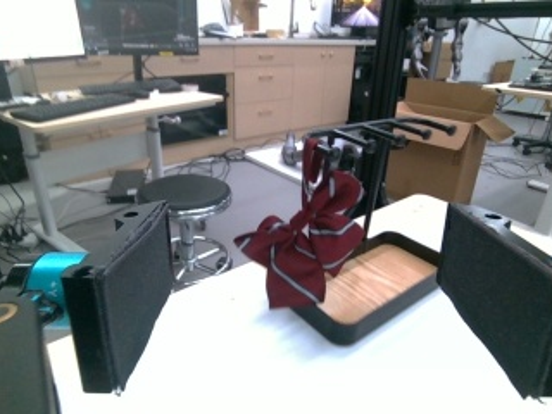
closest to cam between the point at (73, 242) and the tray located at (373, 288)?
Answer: The tray located at (373, 288).
